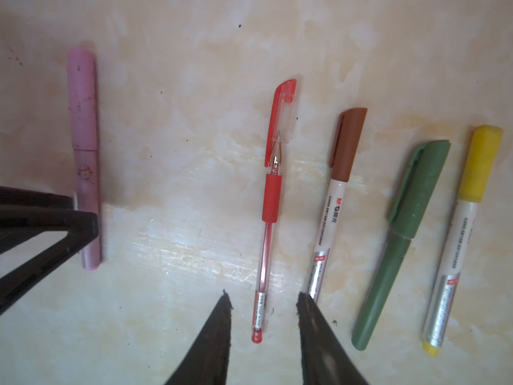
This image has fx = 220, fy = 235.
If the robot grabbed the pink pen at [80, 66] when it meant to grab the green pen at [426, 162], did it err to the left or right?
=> left
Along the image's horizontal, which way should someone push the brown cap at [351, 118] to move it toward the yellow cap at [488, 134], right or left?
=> right
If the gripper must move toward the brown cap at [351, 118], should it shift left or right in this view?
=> right
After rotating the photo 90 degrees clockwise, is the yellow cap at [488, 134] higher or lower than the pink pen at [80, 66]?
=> lower
